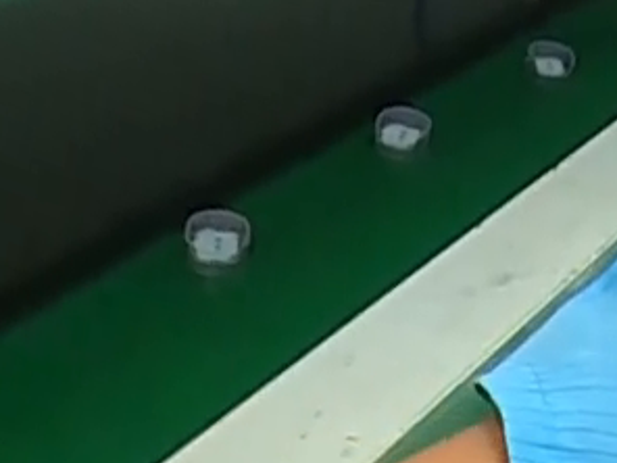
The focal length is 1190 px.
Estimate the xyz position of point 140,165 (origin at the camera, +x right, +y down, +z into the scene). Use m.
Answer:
(-0.180, -0.070, 1.313)

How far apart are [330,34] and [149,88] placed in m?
0.19

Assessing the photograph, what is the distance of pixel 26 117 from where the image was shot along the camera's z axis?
3.953 feet

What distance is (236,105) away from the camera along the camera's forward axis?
49.52 inches

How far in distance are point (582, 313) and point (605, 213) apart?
148 millimetres

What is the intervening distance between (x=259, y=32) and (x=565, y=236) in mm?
714

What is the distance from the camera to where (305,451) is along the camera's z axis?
0.38m

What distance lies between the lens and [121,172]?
4.329 ft

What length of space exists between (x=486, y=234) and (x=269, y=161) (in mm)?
886

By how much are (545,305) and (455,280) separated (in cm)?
3.6

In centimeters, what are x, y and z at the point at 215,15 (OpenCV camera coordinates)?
(-8.4, -19.7, 111.8)

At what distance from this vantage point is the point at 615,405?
0.29 metres

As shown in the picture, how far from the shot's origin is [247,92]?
1248 mm

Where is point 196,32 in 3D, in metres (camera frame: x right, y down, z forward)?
(-0.104, -0.186, 1.145)

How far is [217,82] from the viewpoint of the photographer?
122.5 centimetres

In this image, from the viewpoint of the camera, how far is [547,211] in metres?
0.50

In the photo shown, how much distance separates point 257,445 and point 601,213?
0.20 meters

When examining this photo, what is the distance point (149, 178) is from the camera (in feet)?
4.36
